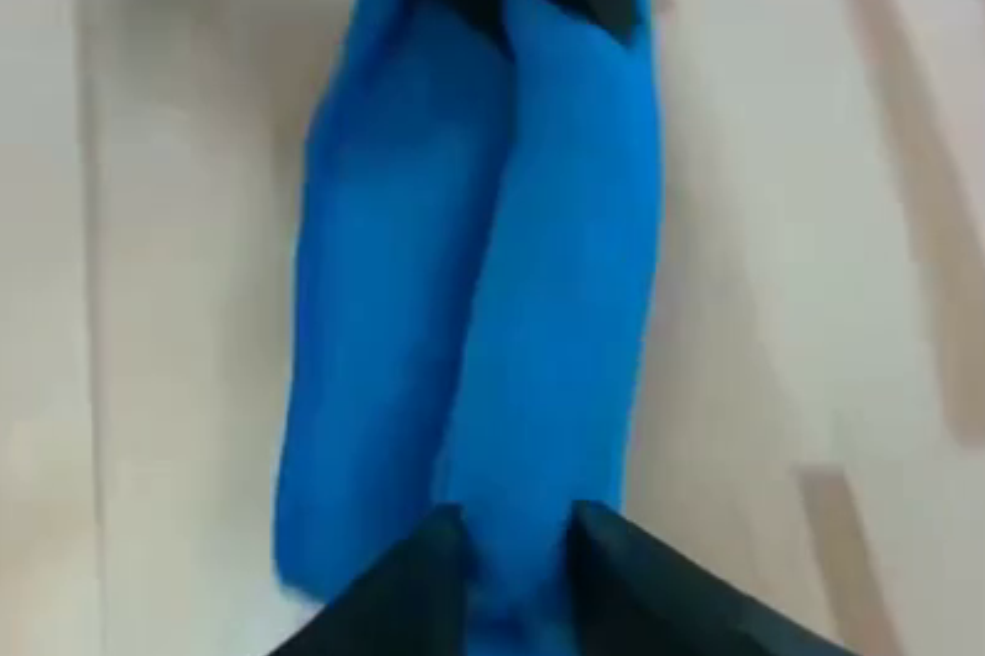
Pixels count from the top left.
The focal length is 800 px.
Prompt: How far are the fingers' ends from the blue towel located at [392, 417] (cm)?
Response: 3.8 cm in a straight line.

